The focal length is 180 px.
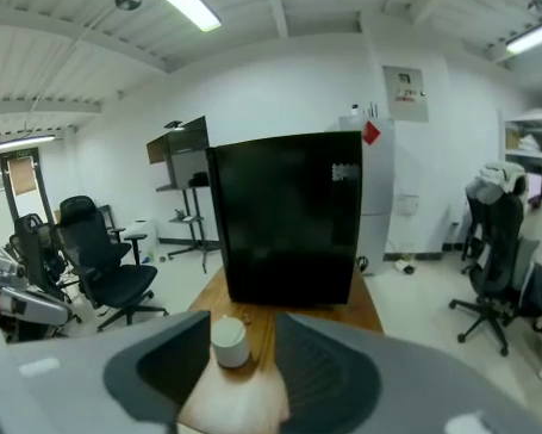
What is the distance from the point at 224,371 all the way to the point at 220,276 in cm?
41.1

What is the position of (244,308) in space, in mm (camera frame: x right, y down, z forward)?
(-78, 293, 527)

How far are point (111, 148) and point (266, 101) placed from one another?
2950mm

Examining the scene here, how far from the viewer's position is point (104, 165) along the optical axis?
2589 millimetres

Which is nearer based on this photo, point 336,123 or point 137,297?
point 137,297

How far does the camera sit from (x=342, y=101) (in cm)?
174.3

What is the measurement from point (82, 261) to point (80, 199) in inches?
20.06

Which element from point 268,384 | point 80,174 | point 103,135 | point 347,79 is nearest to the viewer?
point 268,384

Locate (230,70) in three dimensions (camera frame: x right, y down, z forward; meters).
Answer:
(-0.434, -1.829, 1.867)

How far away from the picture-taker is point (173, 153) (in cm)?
190.3

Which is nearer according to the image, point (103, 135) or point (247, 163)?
point (247, 163)

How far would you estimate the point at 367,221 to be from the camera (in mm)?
1616

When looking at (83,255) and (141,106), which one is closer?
(83,255)

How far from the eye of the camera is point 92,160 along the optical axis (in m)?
2.62

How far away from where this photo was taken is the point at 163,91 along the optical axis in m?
2.06

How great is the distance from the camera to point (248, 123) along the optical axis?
2.01m

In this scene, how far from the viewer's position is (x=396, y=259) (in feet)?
6.51

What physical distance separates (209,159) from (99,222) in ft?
5.00

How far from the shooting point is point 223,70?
73.97 inches

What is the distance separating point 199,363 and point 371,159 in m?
1.74

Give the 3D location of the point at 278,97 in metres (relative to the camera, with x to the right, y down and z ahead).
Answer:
(0.117, -1.358, 1.864)

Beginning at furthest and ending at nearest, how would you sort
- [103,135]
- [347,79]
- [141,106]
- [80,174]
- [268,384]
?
[80,174] → [103,135] → [141,106] → [347,79] → [268,384]

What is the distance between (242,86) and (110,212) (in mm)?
3504
